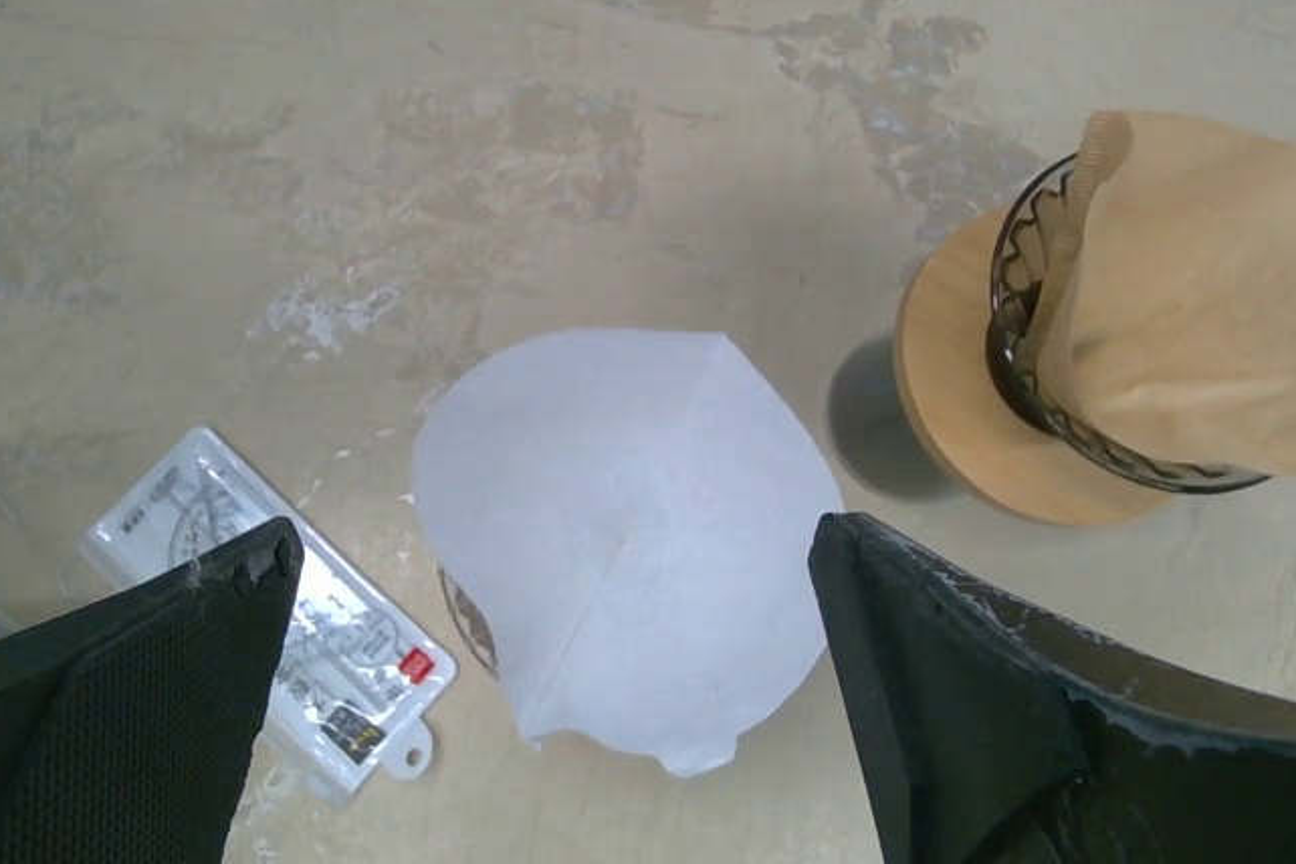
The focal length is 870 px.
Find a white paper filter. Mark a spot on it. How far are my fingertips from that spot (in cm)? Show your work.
Where the fingertips would meet: pixel (573, 534), depth: about 14.8 cm
White paper filter: pixel (628, 521), depth: about 22.0 cm
Forward = object depth - fingertip depth = 22.0 - 14.8 = 7.2 cm
Right of the fingertips: about 1.0 cm
Down from the fingertips: about 0.9 cm
Distance = sqrt(forward^2 + right^2 + down^2) = sqrt(7.2^2 + 1.0^2 + 0.9^2) = 7.3 cm
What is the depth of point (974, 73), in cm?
49.8
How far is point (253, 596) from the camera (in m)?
0.128
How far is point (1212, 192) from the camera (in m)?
0.254
